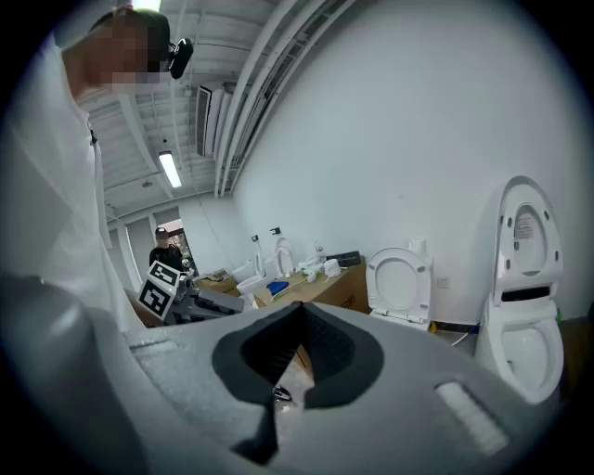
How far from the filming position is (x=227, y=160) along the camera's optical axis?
87.07 inches

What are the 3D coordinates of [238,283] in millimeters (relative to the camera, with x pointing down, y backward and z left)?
(1120, -2889, 1366)

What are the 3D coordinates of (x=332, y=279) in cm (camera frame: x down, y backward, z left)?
(31.7, -91.8, -22.9)

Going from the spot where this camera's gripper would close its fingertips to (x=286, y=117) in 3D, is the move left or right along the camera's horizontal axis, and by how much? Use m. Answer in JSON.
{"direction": "left", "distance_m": 0.138}

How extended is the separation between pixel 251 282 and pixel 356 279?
1.793 m

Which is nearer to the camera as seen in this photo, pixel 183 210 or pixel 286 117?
pixel 286 117

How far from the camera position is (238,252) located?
3.610 metres

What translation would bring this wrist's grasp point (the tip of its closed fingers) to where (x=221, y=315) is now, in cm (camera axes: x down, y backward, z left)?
(11.1, -12.7, 14.8)

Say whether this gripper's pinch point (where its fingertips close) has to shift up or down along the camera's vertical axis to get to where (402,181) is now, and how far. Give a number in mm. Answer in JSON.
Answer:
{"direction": "up", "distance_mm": 374}

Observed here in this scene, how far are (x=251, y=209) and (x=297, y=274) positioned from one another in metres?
2.071

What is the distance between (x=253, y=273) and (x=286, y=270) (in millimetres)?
1883

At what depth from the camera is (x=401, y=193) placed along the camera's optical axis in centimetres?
74.8

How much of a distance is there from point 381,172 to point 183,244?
4441 millimetres

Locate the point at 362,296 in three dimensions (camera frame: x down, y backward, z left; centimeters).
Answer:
(51.7, -103.5, -51.8)

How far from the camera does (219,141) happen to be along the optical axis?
172.6 centimetres

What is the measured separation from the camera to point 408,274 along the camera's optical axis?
577mm

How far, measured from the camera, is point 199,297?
238 millimetres

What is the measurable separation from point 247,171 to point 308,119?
176.4 cm

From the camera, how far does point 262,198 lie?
90.20 inches

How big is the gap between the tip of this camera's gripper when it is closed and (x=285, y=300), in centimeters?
82.6

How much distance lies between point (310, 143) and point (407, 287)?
1.353 metres

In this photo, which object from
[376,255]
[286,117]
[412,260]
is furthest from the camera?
[286,117]

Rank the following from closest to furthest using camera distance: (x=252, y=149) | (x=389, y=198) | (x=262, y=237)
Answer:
(x=389, y=198) → (x=252, y=149) → (x=262, y=237)

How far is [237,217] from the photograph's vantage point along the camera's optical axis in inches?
147.80

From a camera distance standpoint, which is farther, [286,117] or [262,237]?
[262,237]

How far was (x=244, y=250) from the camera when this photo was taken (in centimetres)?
366.0

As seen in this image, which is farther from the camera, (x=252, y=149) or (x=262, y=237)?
(x=262, y=237)
